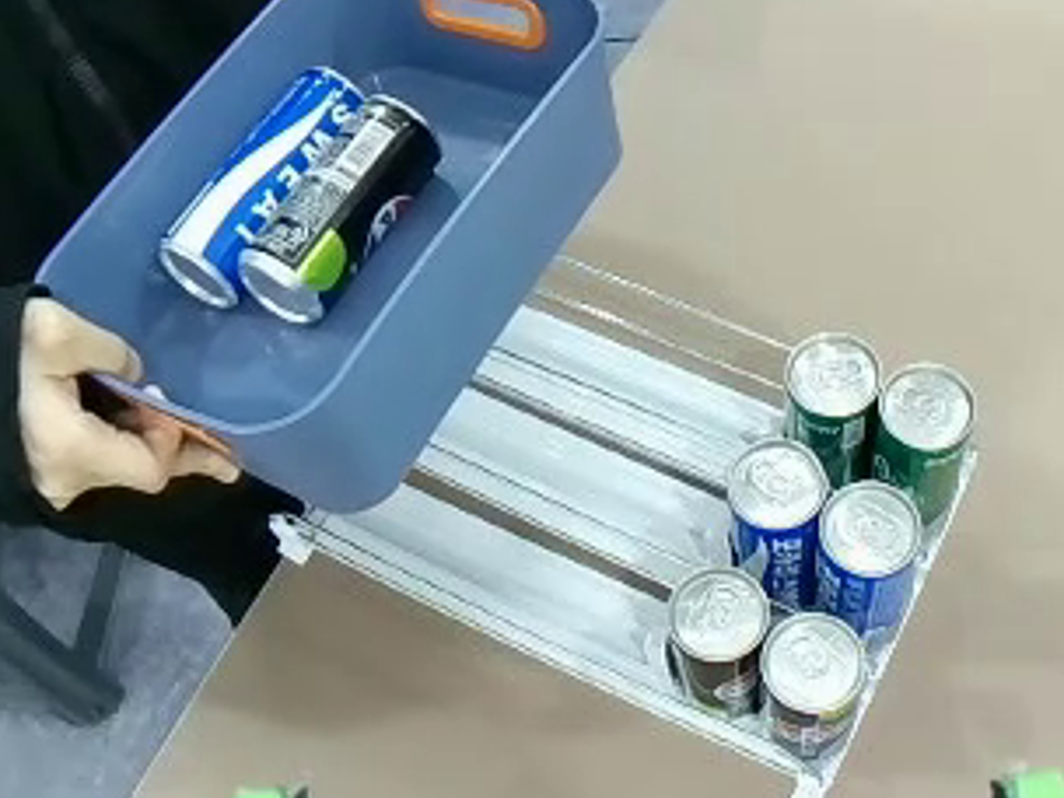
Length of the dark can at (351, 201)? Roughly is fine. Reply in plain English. My estimate is 125 mm.
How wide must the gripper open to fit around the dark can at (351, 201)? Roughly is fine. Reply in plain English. Probably around 53 mm.
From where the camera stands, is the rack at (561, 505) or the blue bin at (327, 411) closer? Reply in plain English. The blue bin.
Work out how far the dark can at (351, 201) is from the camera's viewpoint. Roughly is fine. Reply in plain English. Looks like 603 mm.
